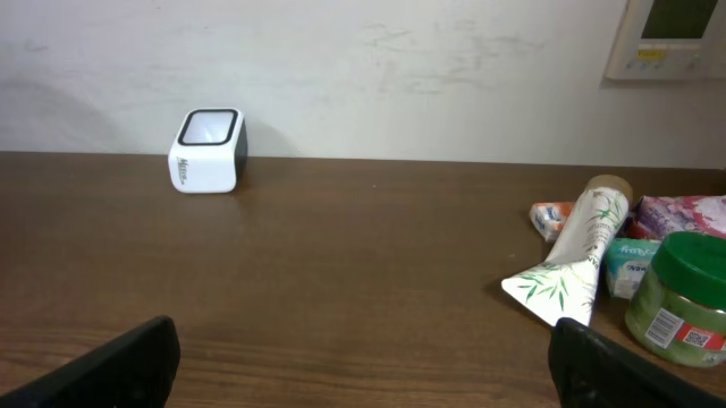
Relative to the fingertips, is the green packet at pixel (629, 255) or the white leaf-printed tube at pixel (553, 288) nearer?
The white leaf-printed tube.
From fingertips to the green-lidded jar, what's the distance? I need it in inches.
11.5 inches.
